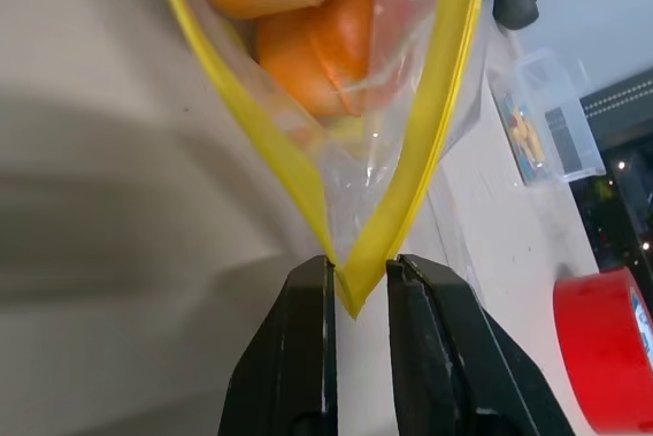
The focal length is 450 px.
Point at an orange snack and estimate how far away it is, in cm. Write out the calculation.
Pixel: (313, 48)
Edge pixels: (256, 44), (369, 44)
Size in the image = 369 - 256 = 113 px
Actual size: about 3.0 cm
Depth = focal length * actual size / size in the image = 450 * 3.0 / 113 = 11.9 cm
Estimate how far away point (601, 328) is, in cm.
28.8
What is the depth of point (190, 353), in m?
0.082
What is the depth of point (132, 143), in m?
0.087
